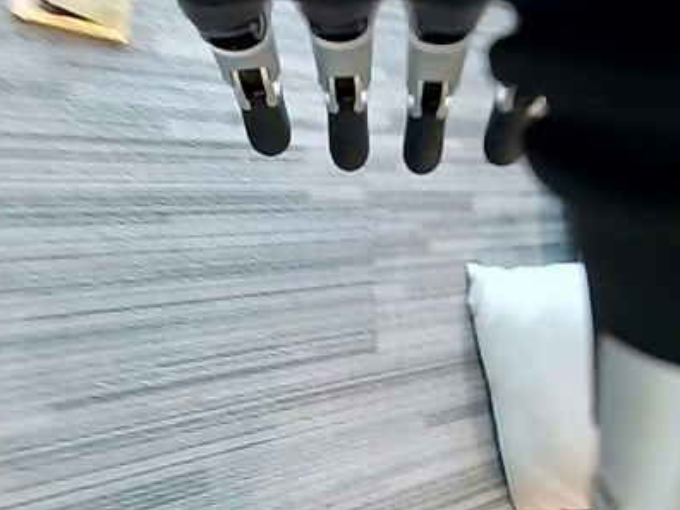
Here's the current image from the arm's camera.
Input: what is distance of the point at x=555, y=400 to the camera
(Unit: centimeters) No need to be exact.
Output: 76
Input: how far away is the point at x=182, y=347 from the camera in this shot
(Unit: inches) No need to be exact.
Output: 25
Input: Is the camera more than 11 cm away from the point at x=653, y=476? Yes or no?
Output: No.
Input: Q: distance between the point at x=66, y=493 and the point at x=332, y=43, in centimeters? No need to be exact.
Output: 60
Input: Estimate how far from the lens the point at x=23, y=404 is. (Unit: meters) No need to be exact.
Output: 0.58
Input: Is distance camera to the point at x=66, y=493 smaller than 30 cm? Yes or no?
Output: No.
